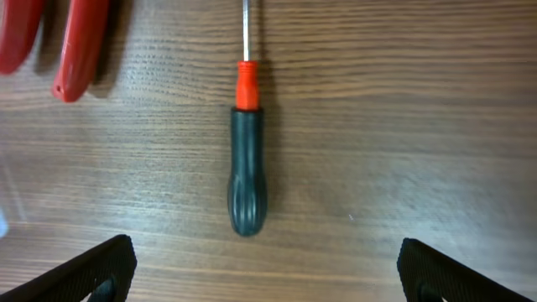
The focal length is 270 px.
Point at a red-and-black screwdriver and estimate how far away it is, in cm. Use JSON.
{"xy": [247, 194], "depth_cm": 14.9}
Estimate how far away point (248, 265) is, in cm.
19.0
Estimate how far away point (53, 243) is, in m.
0.204
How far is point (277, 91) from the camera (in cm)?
14.6
